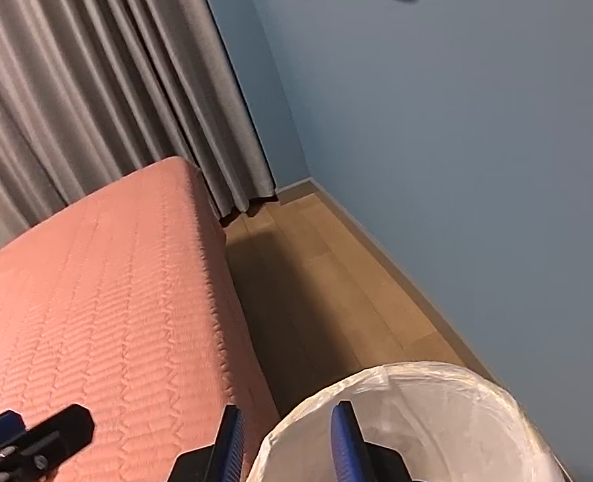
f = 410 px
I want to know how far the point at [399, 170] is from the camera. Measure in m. ~0.93 meters
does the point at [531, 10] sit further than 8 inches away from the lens yep
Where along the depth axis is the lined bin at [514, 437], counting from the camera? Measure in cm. ~27 centimeters
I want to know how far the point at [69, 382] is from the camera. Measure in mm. ~469 millimeters
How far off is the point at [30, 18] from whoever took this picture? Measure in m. ~1.20 meters
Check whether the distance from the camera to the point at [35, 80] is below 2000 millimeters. yep
